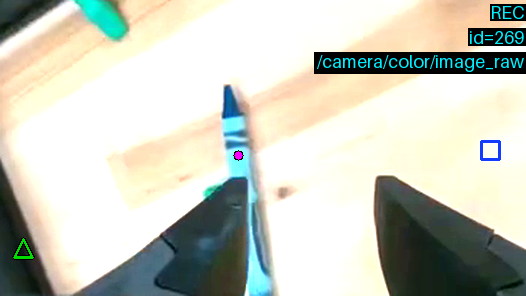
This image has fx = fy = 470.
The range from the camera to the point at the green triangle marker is 0.206 m.
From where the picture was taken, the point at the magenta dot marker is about 0.176 m away.
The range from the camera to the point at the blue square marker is 0.156 m.
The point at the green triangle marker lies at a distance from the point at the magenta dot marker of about 0.105 m.
